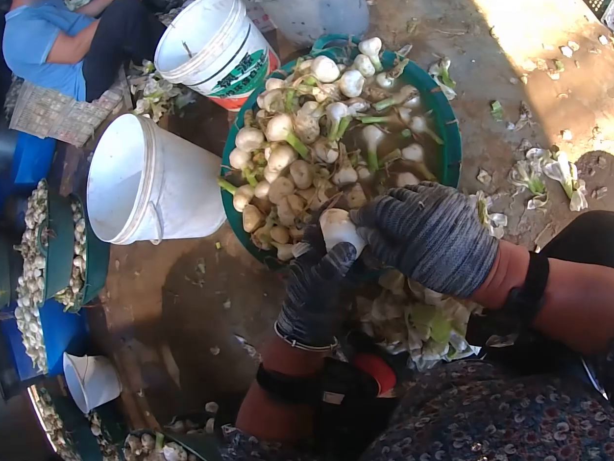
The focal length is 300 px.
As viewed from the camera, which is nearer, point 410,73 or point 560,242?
point 560,242

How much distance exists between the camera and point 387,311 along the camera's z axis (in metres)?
0.650

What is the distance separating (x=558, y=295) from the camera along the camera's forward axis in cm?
18.7

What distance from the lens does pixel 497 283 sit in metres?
0.216

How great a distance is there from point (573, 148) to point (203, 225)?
1018mm

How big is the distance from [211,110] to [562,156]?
1.081m

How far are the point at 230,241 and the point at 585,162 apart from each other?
3.360ft

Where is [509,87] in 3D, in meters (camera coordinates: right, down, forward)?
(0.511, -0.386, 0.593)

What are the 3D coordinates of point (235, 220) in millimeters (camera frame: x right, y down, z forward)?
(-166, -22, 681)

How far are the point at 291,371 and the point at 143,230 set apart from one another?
0.500m

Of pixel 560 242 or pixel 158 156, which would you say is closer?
pixel 560 242

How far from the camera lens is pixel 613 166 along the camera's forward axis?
1.514 ft

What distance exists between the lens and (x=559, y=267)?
19.8 cm

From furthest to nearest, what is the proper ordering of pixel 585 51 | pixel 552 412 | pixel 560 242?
pixel 585 51, pixel 560 242, pixel 552 412

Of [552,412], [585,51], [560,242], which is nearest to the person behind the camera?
[552,412]

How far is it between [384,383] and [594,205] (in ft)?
2.196

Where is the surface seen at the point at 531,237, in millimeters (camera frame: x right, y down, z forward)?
(525, 19, 569)

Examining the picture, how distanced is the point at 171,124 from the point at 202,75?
438 mm

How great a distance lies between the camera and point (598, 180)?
48.1 centimetres

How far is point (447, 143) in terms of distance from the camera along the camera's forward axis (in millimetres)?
518

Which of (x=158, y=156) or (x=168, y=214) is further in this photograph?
(x=168, y=214)

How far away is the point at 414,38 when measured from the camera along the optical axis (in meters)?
0.718

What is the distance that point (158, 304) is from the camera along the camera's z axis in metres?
1.022
